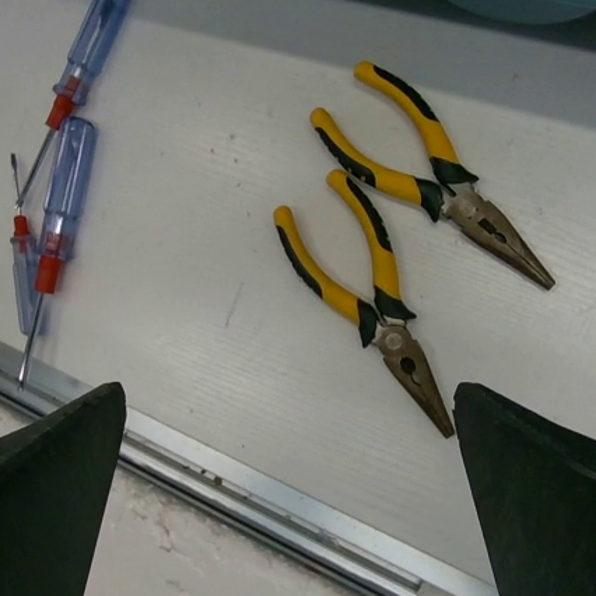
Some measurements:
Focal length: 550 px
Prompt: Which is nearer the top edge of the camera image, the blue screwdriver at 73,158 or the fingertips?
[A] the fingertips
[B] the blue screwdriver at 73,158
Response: [B] the blue screwdriver at 73,158

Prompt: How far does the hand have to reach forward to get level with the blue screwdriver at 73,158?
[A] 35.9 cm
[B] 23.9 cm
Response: [B] 23.9 cm

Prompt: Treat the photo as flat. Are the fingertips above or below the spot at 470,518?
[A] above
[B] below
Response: [A] above

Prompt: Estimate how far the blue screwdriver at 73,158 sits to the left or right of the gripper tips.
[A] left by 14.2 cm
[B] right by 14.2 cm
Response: [A] left by 14.2 cm

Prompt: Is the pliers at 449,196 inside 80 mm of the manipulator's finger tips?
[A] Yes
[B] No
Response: [B] No

